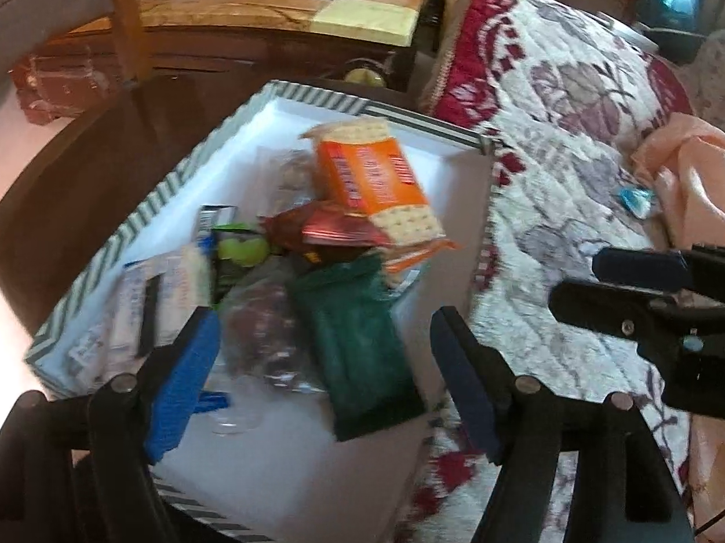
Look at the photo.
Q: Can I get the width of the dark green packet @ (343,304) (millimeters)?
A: 45
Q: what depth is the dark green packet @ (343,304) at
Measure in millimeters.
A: 183
